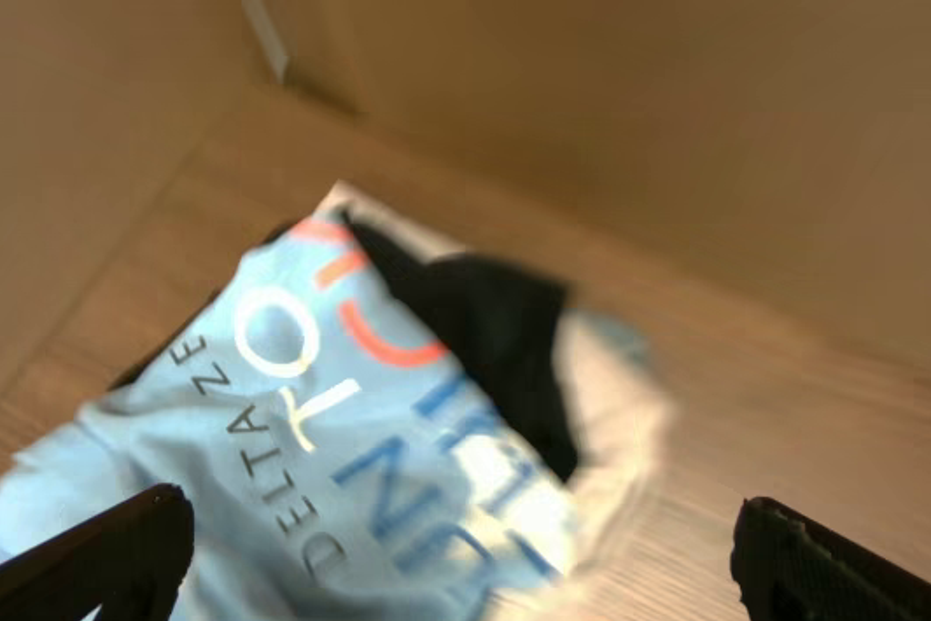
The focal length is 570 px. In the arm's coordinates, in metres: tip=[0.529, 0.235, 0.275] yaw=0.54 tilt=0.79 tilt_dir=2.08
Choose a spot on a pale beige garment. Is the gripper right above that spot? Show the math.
Pale beige garment: at (618, 408)
Going straight down, the gripper lands at: (455, 514)
Offset right in the image ≈ 0.094 m
Offset up in the image ≈ 0.057 m
Image right, in the arm's axes = (cos(yaw), sin(yaw)) = (cos(0.54), sin(0.54)) = (0.858, 0.514)
Image up, in the arm's axes = (-sin(yaw), cos(yaw)) = (-0.514, 0.858)
Move = offset right × image right + offset up × image up = 0.094 × (0.858, 0.514) + 0.057 × (-0.514, 0.858) = (0.051, 0.097) m
Target = tip + move = (0.529, 0.235) + (0.051, 0.097) = (0.580, 0.332) m
Length of the move = √(0.051² + 0.097²) = 0.110 m
Lined up (within 0.02 m)? 0.110 ≥ 0.02, so no
